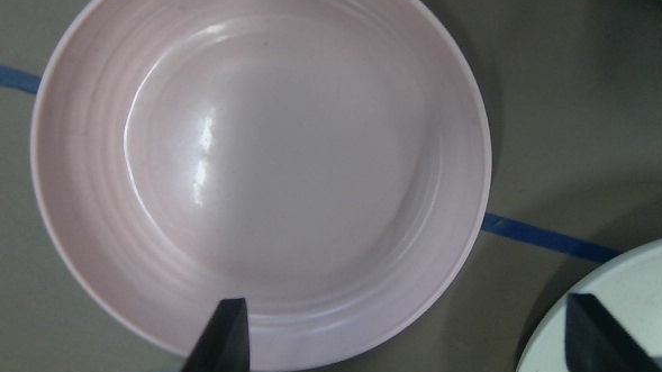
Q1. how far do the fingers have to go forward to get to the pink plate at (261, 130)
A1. 3.1 inches.

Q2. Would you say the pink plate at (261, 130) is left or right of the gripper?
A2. Left.

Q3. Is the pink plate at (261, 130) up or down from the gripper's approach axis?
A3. Up.

